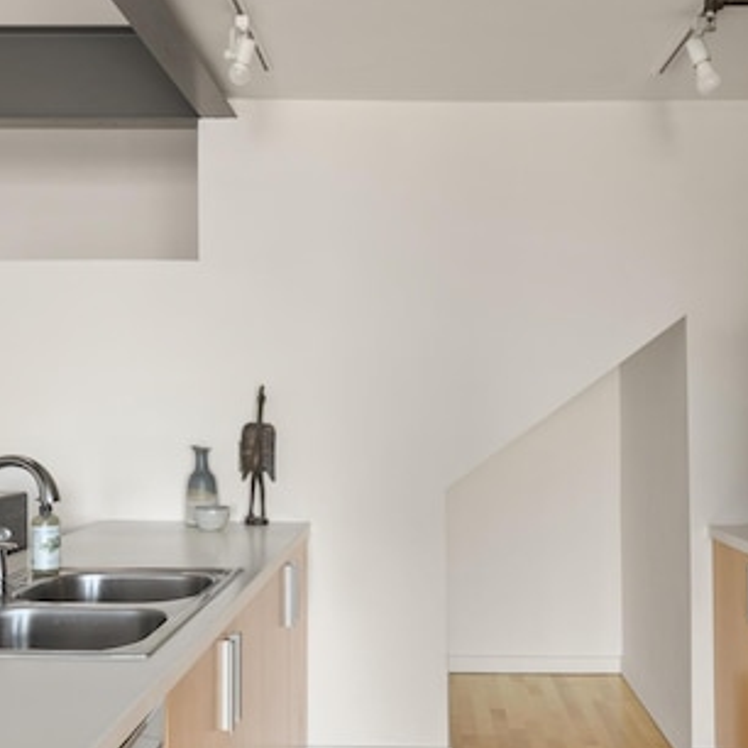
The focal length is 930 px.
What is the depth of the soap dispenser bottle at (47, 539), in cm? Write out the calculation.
Endpoints: (45, 503), (45, 574)
Real span ~ 16.7 cm
Span in pixels = 574 - 503 = 71 px
Depth = focal length * real span / span in pixels = 930 * 16.7 / 71 = 218.7 cm
